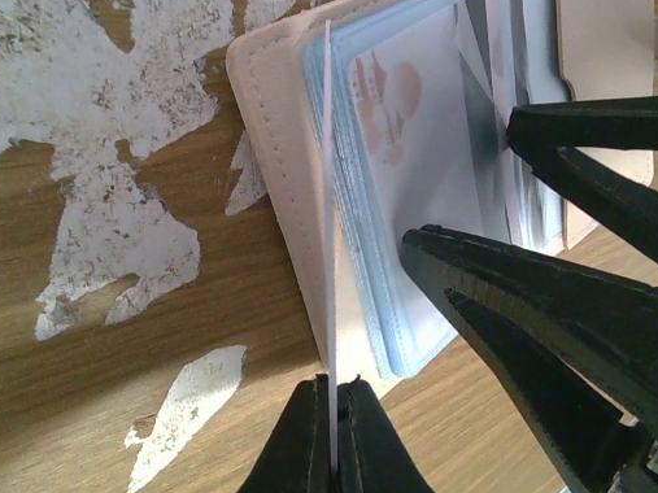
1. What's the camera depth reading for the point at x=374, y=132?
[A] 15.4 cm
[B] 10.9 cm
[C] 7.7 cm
[B] 10.9 cm
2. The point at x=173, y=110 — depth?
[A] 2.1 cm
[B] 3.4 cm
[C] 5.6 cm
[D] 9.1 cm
[D] 9.1 cm
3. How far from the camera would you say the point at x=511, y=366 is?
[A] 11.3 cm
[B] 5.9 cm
[A] 11.3 cm
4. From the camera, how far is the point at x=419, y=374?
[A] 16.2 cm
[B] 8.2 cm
[A] 16.2 cm
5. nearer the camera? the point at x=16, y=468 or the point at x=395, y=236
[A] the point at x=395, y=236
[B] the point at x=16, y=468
[B] the point at x=16, y=468
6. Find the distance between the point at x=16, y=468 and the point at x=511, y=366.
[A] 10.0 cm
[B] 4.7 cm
[A] 10.0 cm
